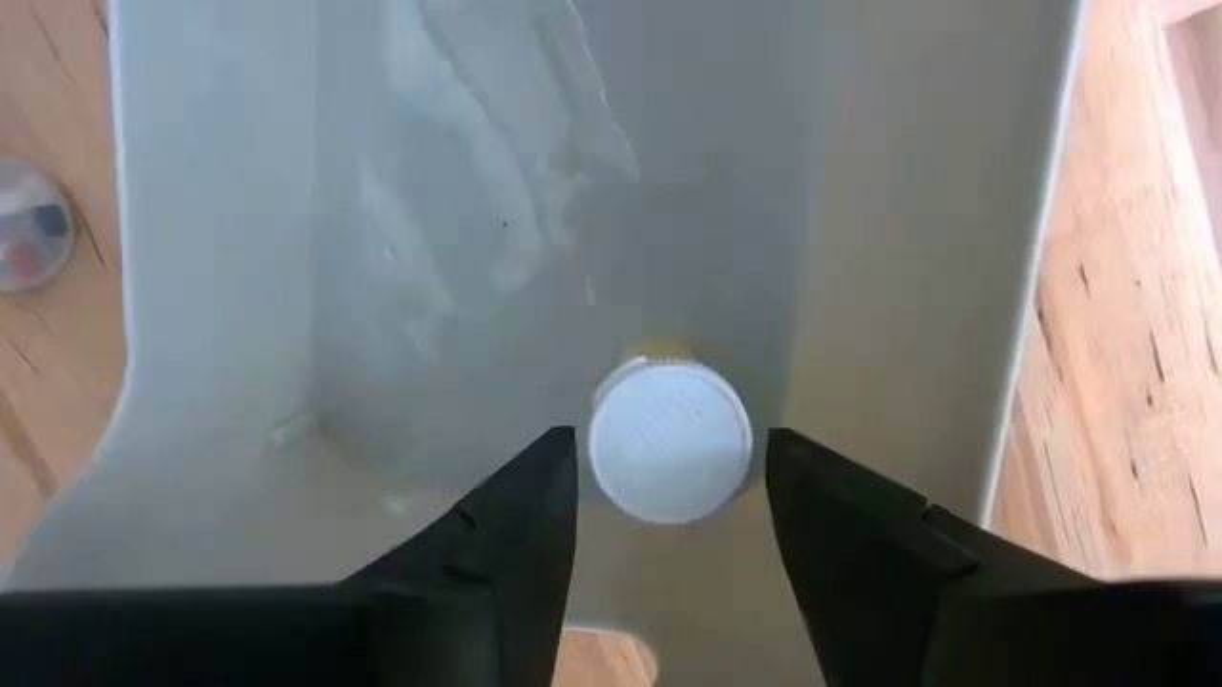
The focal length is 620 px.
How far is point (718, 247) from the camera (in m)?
0.159
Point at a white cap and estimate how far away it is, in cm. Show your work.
Position in the image: (669, 439)
Opposite edges: (608, 497), (726, 380)
Apparent size = √((726 - 608)² + (497 - 380)²) = 166 px
Real size ≈ 2.8 cm
Distance = focal length × real size / apparent size = 620 × 2.8 / 166 = 10.5 cm
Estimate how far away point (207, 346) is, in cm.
12.3
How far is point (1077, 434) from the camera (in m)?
0.166
